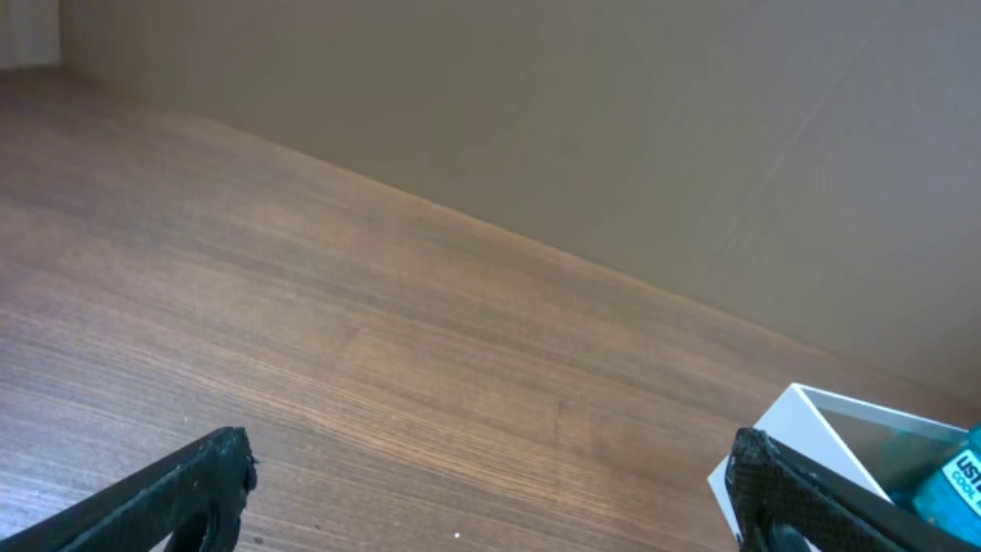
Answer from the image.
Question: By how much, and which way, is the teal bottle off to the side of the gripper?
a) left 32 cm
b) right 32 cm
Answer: b

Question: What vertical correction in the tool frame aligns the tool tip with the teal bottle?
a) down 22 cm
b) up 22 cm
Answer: a

